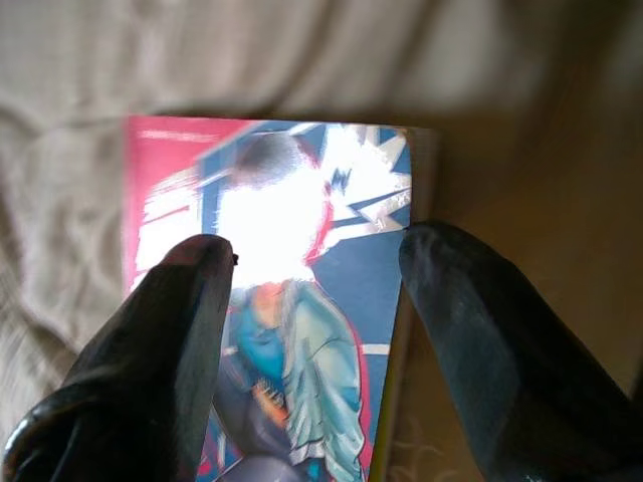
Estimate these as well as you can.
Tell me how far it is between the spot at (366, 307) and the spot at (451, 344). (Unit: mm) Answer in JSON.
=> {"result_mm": 39}
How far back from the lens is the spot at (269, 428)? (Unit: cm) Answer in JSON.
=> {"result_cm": 15.3}
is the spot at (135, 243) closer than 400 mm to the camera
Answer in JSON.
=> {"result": true}
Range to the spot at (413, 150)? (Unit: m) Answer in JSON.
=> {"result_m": 0.102}
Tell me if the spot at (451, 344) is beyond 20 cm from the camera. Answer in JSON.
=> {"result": false}
